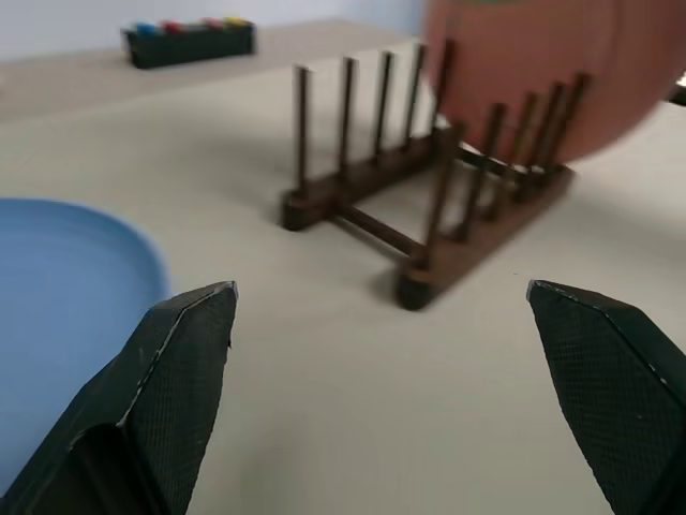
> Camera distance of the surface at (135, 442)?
About 57mm from the camera.
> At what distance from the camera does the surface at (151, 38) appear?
It's about 502mm away.
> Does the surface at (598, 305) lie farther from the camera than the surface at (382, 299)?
no
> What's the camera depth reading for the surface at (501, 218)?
It's 265mm away.
